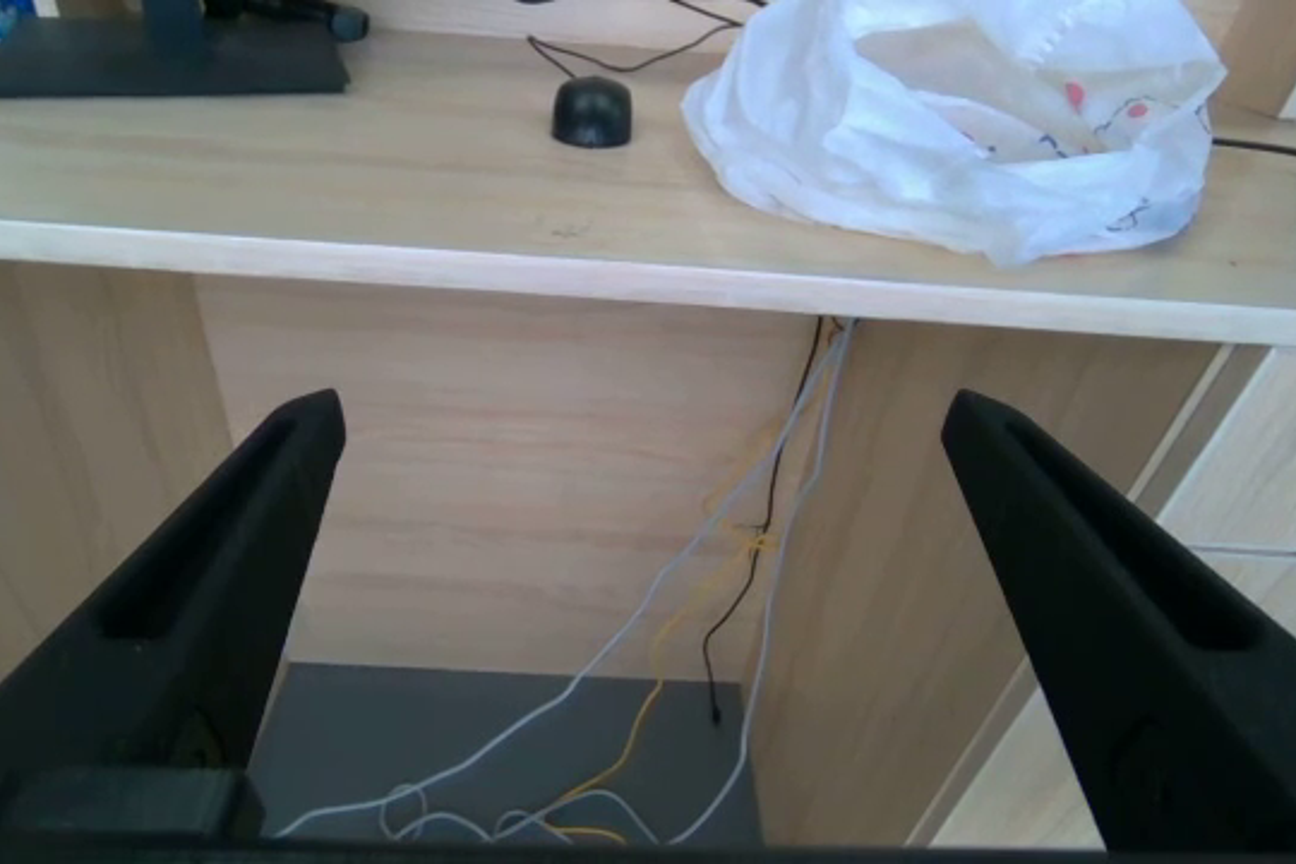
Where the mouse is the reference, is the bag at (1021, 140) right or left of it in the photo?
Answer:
Right
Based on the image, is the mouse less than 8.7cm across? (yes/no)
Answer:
Yes
